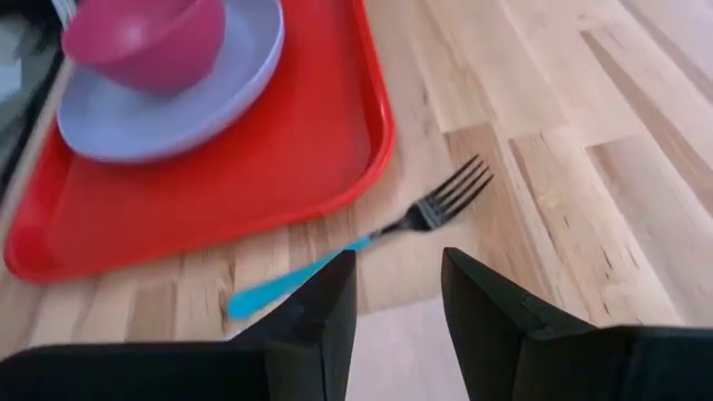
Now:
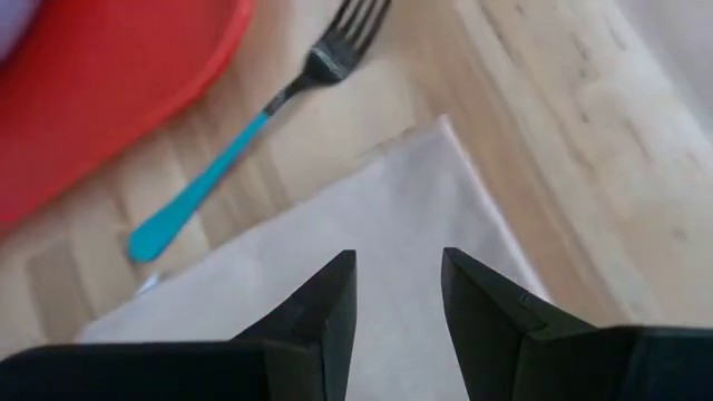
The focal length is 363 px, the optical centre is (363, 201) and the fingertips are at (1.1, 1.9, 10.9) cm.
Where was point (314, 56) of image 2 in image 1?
[416, 208]
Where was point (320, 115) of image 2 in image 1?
[408, 251]
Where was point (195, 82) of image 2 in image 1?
[322, 206]
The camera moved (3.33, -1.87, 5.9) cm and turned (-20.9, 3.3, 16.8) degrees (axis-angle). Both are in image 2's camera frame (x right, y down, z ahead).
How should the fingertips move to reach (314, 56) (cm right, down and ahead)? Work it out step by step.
Match in image 1: (416, 208)
Lens distortion: small
With the camera's turn undone = (416, 208) rotated by (20.9, -3.3, -16.8) degrees = (377, 59)
Parallax in x = 377 - 314 = 63 px
Pixels from centre = 377 - 363 = 14 px
Depth = (focal length * move right - pixels from centre * move ahead) / parallax = (363 * 3.33 - 14 * 5.9) / 63 = (1208.79 - 82.6) / 63 = 1126.19 / 63 = 17.9 cm
Right of the camera = (x - centre x) * depth / focal length = (314 - 363) * 17.9 / 363 = -2.4 cm
Down from the camera = (y - centre y) * depth / focal length = (56 - 201) * 17.9 / 363 = -7.2 cm
From the fingertips = (right, down, depth) - fingertips = (-2.4, -7.2, 17.9) - (1.1, 1.9, 10.9) = (-3.5, -9.1, 7.0) cm
Between the fingers? no
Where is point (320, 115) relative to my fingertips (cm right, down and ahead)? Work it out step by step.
Match in image 1: (408, 251)
Lens distortion: small
With the camera's turn undone = (408, 251) rotated by (20.9, -3.3, -16.8) degrees = (381, 106)
Parallax in x = 381 - 320 = 61 px
Pixels from centre = 381 - 363 = 18 px
Depth = (focal length * move right - pixels from centre * move ahead) / parallax = (363 * 3.33 - 18 * 5.9) / 61 = (1208.79 - 106.2) / 61 = 1102.59 / 61 = 18.1 cm
Right of the camera = (x - centre x) * depth / focal length = (320 - 363) * 18.1 / 363 = -2.1 cm
Down from the camera = (y - centre y) * depth / focal length = (115 - 201) * 18.1 / 363 = -4.3 cm
From the fingertips = (right, down, depth) - fingertips = (-2.1, -4.3, 18.1) - (1.1, 1.9, 10.9) = (-3.2, -6.2, 7.2) cm
Between the fingers? no
